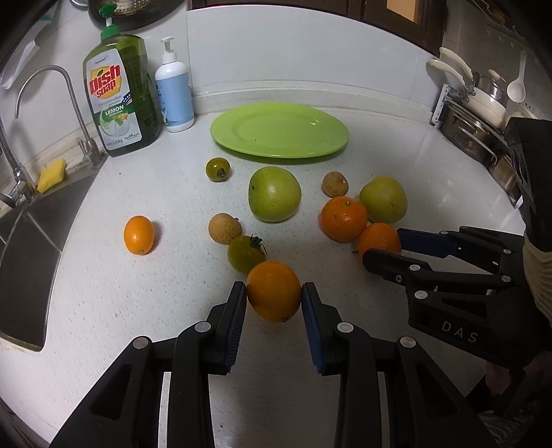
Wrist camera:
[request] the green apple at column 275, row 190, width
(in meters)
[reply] 0.045 m
